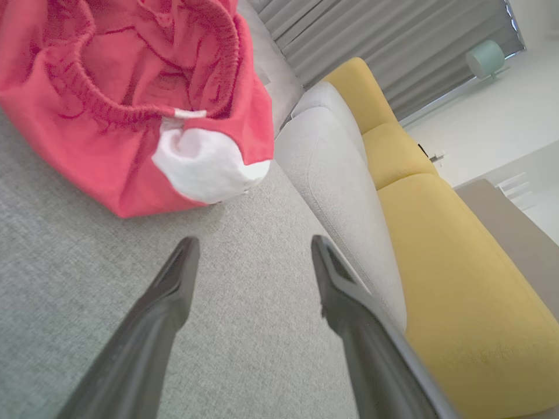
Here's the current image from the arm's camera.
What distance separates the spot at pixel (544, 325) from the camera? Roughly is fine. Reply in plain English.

The camera sees the spot at pixel (544, 325) at a depth of 71 centimetres.

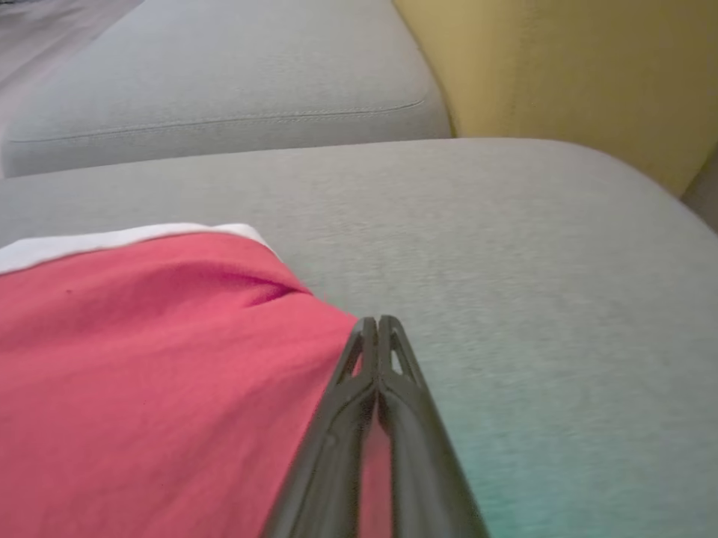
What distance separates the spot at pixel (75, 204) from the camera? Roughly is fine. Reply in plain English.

The camera sees the spot at pixel (75, 204) at a depth of 24 centimetres.

